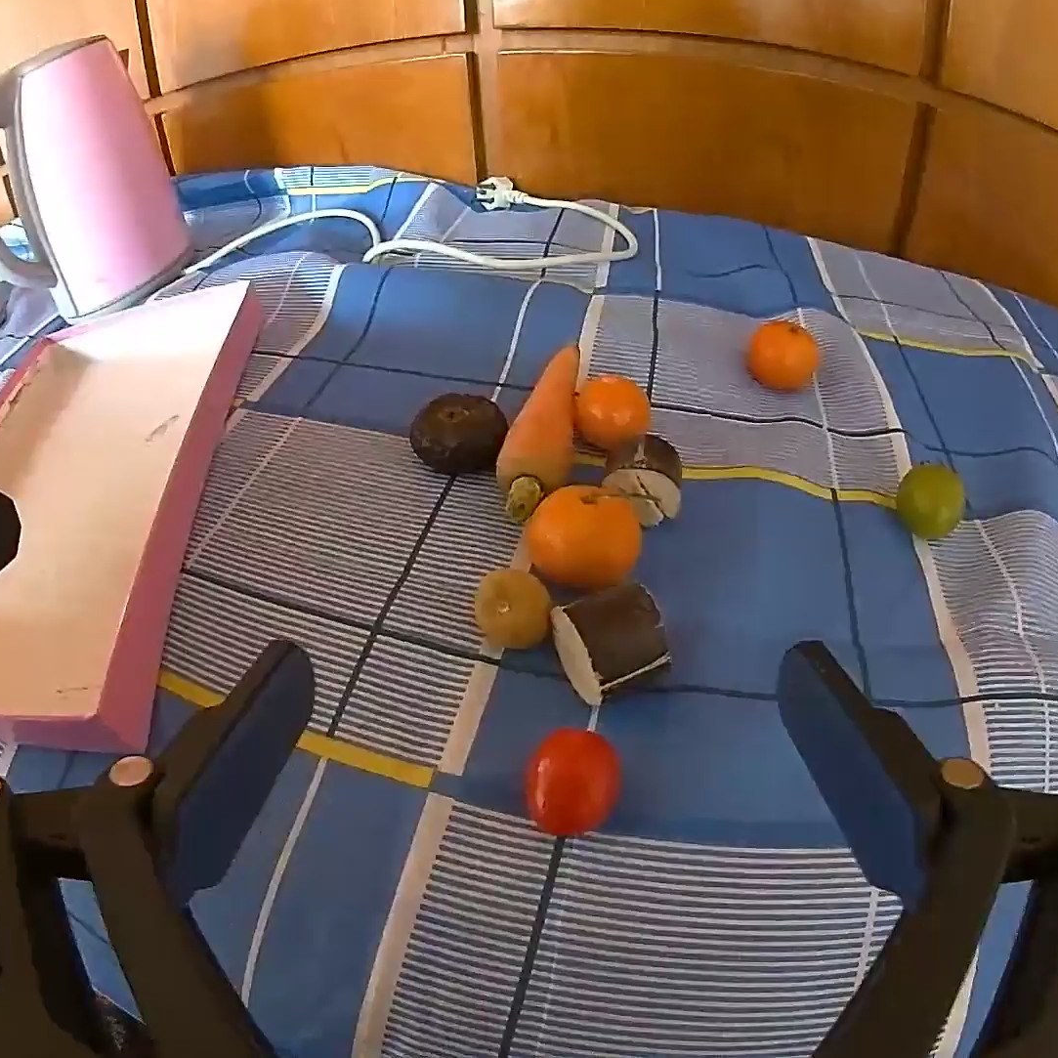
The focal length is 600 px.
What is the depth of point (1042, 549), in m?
0.211
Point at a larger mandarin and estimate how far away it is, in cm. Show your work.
Position in the image: (584, 536)
Endpoints: (526, 533), (641, 544)
Apparent size = sqrt((641 - 526)^2 + (544 - 533)^2) = 116 px
True size ≈ 4.1 cm
Distance = focal length * true size / apparent size = 600 * 4.1 / 116 = 21.2 cm
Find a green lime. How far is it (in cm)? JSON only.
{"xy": [928, 499], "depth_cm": 21.9}
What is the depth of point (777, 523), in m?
0.240
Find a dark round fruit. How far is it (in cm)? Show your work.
Position in the image: (457, 434)
Endpoints: (441, 473), (472, 395)
Apparent size = sqrt((472 - 441)^2 + (473 - 395)^2) = 84 px
True size ≈ 3.8 cm
Distance = focal length * true size / apparent size = 600 * 3.8 / 84 = 27.1 cm
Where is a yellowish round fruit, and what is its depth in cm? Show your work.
Position in the image: (514, 610)
Endpoints: (506, 647), (518, 570)
Apparent size = sqrt((518 - 506)^2 + (647 - 570)^2) = 78 px
True size ≈ 2.6 cm
Distance = focal length * true size / apparent size = 600 * 2.6 / 78 = 20.0 cm
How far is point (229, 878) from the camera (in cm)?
13.3
